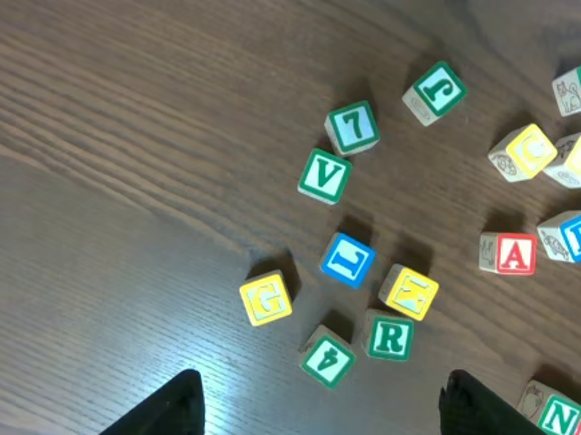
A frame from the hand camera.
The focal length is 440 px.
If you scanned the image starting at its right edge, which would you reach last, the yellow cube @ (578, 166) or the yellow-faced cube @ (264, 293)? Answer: the yellow-faced cube
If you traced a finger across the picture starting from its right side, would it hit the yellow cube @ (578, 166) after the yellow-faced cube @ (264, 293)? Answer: no
